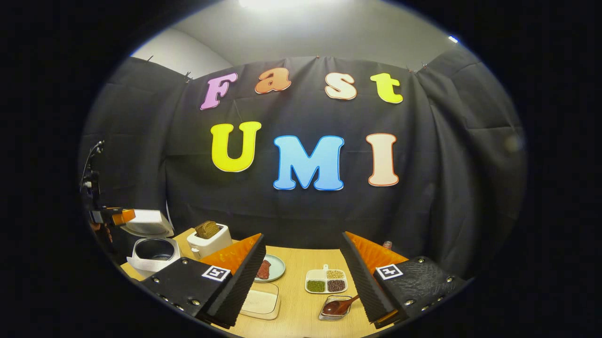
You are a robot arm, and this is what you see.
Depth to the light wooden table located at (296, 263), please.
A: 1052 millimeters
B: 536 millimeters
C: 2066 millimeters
B

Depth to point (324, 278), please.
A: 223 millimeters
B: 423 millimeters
B

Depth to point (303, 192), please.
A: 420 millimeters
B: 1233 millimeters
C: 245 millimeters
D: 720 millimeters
D

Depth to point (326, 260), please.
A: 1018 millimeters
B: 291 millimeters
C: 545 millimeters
C

